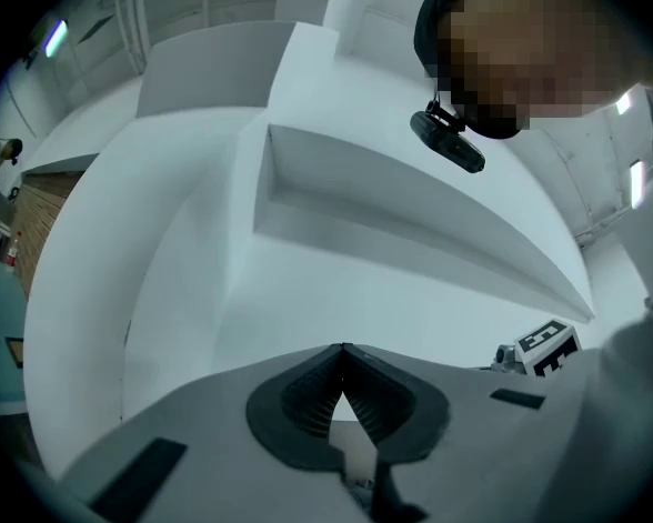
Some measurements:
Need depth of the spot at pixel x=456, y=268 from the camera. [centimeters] Roughly 38.8 cm.
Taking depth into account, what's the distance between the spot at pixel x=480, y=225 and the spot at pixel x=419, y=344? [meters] Just about 0.363 m.
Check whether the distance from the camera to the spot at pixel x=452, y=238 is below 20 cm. no
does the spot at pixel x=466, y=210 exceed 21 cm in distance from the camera yes
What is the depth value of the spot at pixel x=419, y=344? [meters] The spot at pixel x=419, y=344 sits about 0.302 m away.
